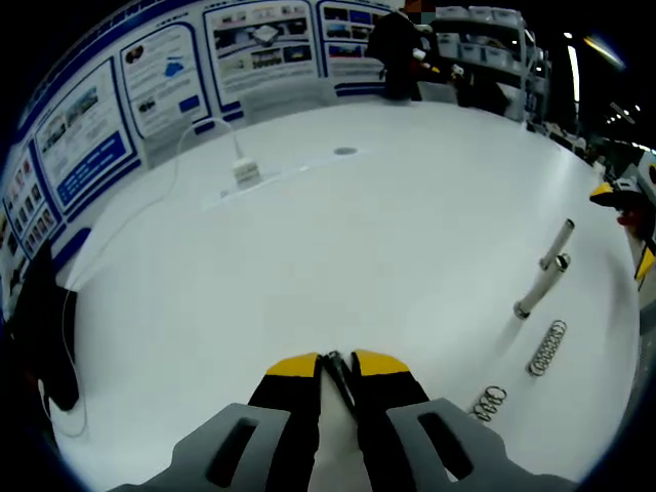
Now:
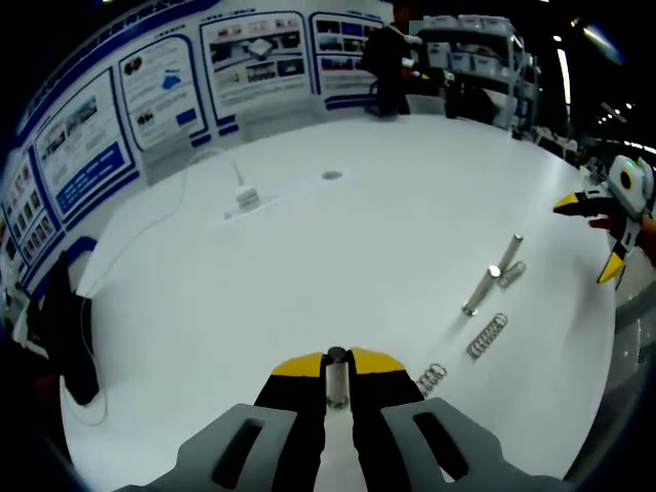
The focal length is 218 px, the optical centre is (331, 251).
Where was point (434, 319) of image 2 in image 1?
[485, 323]
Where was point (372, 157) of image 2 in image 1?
[389, 135]
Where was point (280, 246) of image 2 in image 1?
[283, 227]
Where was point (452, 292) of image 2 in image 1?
[502, 288]
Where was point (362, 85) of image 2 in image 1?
[371, 73]
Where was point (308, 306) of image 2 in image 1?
[320, 307]
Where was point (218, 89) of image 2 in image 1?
[223, 76]
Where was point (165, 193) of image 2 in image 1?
[161, 176]
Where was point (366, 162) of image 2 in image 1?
[383, 139]
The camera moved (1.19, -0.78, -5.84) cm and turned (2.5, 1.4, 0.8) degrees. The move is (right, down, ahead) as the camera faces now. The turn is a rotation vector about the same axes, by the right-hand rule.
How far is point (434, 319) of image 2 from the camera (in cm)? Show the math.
Match in image 1: (485, 323)
Lens distortion: too large to triangulate
Estimated depth ~ 17.8 cm
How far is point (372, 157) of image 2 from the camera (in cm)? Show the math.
Match in image 1: (389, 135)
Lens distortion: too large to triangulate
Estimated depth ~ 48.1 cm
